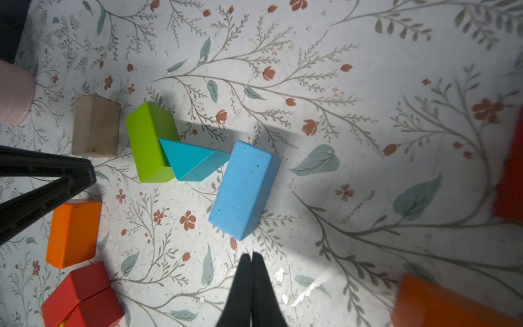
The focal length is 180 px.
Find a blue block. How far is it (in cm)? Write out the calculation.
Location: (251, 170)
Edges: (228, 234), (259, 149)
Span in the image = sqrt((259 - 228)^2 + (234 - 149)^2) = 90 px
Real span: about 5.7 cm
Distance from the camera = focal length * real span / span in the image = 180 * 5.7 / 90 = 11.4 cm
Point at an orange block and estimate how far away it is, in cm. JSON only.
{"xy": [71, 248], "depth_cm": 18.6}
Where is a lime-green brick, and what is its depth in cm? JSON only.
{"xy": [149, 123], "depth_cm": 15.5}
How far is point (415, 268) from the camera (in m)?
0.11
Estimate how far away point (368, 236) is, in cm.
11.8
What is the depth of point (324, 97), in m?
0.14
